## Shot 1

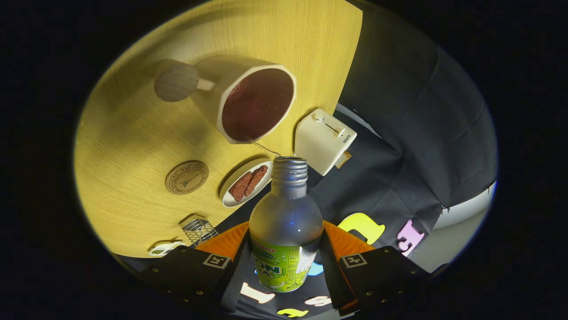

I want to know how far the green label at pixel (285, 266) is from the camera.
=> 9 cm
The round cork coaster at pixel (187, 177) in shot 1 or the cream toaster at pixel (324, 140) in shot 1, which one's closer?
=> the round cork coaster
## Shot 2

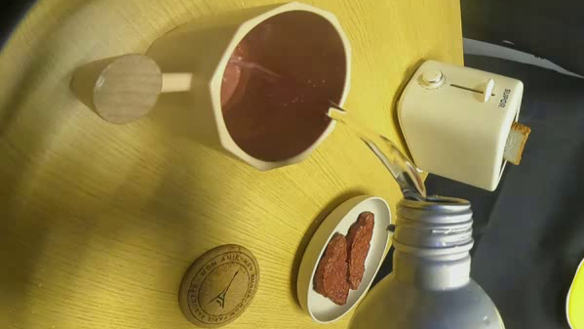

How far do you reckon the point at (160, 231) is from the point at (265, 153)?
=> 13 cm
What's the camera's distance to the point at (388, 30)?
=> 37 cm
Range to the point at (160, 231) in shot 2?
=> 22 cm
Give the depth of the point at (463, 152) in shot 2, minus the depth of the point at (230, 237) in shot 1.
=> 29 cm
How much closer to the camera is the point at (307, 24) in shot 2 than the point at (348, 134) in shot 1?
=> 25 cm
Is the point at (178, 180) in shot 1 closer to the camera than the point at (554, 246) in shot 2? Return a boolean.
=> true
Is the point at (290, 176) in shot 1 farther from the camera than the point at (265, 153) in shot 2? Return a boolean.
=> false
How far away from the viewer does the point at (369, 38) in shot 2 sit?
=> 34 cm
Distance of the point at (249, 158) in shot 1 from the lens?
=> 35 cm
